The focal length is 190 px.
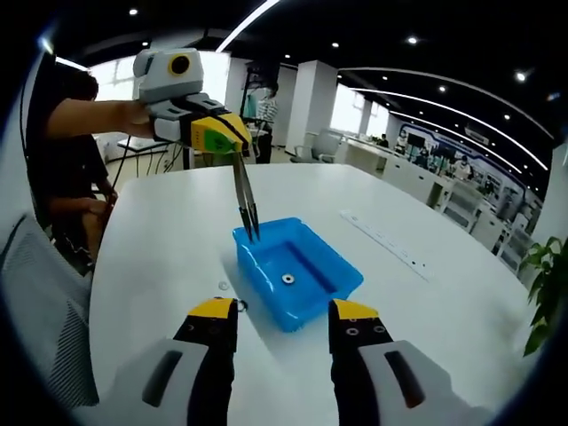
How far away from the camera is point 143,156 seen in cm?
312.5

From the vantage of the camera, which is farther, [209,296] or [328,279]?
[328,279]

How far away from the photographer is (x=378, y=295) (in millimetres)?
261

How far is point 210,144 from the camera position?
13.6cm

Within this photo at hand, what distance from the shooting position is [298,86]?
3.729 meters

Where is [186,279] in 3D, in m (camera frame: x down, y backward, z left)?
(0.091, -0.236, 0.144)

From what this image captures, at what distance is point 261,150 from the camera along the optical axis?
2.463 metres

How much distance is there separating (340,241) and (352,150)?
9.839ft

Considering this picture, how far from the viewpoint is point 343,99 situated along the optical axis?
14.848 feet

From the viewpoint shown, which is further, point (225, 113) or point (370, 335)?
point (225, 113)

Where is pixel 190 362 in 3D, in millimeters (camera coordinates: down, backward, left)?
(53, -45, 34)

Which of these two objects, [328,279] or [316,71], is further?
[316,71]

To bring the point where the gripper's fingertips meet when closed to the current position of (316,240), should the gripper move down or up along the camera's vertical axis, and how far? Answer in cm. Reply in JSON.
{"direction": "up", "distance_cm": 2.4}

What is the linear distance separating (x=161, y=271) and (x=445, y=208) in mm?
2477

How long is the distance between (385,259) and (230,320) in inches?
14.06

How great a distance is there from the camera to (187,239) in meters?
0.310

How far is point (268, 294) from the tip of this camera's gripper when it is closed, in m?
0.094

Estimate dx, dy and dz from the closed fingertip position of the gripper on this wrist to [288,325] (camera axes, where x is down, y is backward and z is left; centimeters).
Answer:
(5.9, -5.8, 0.0)

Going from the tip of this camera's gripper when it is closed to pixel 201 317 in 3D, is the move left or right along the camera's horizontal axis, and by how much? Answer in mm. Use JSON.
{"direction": "left", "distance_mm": 46}

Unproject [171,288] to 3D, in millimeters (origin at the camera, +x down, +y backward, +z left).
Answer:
(101, -213, 159)

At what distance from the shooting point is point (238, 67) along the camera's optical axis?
326.7cm

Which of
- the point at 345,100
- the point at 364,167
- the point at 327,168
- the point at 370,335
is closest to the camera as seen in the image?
the point at 370,335

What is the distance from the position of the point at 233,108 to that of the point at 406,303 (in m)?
4.638

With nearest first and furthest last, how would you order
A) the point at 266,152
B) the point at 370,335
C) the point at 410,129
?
the point at 370,335
the point at 266,152
the point at 410,129

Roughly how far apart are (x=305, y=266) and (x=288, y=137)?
458.5 centimetres

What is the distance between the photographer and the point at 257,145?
2412 millimetres

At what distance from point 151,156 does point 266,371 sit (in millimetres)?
3951
